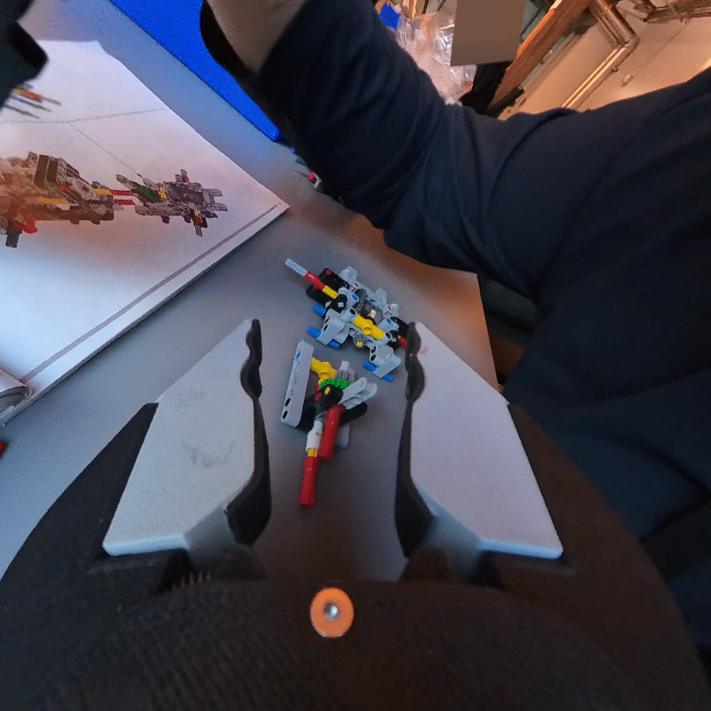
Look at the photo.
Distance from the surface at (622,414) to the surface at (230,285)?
0.256 m

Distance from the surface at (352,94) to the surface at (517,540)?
0.271 m

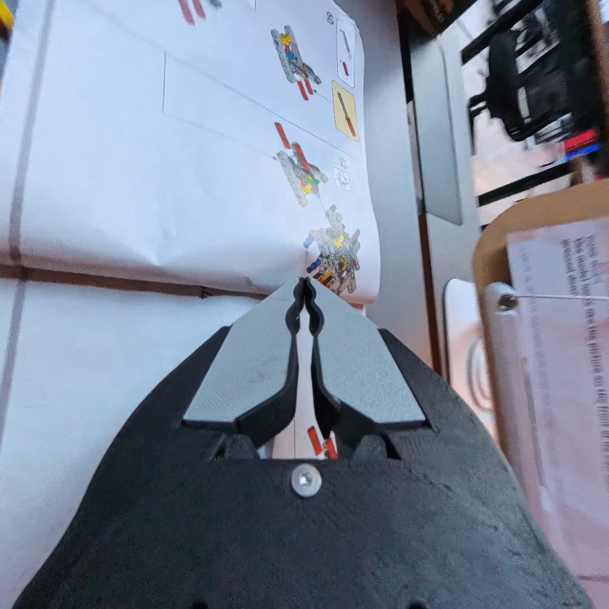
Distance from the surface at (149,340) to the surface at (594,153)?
1.912 m

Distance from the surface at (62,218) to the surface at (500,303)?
0.254 m

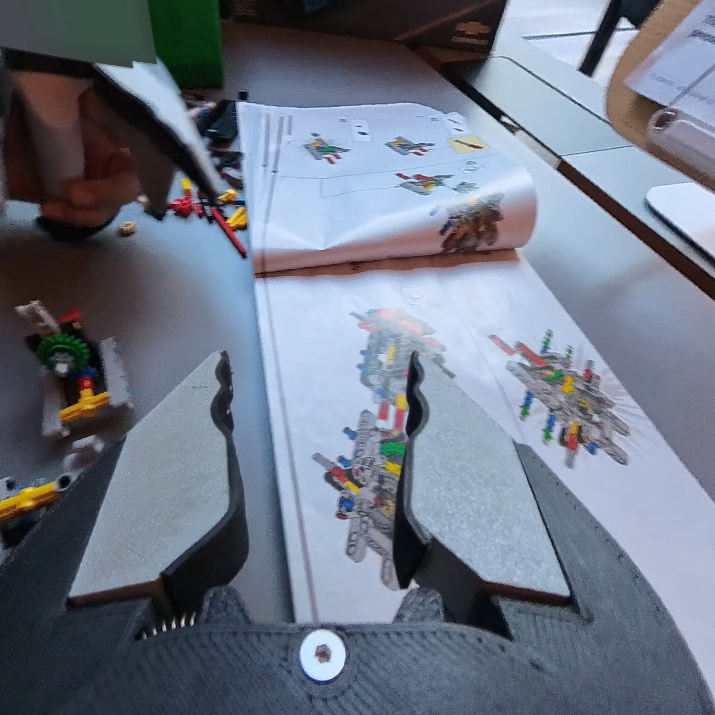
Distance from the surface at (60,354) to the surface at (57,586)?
0.161 m

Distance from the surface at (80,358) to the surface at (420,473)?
0.187 m

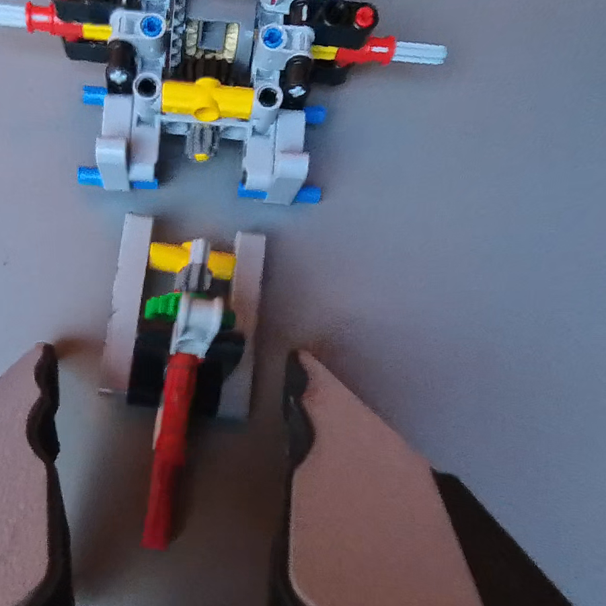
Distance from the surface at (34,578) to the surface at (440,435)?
0.122 m

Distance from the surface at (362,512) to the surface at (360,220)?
0.113 m

